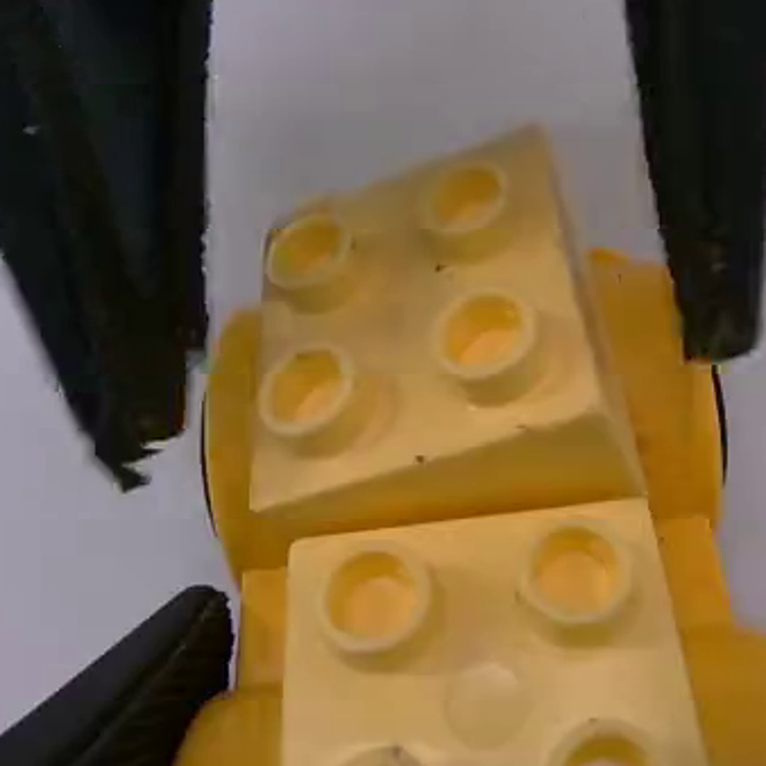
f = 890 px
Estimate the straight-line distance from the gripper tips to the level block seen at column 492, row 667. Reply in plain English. 2.8 cm.
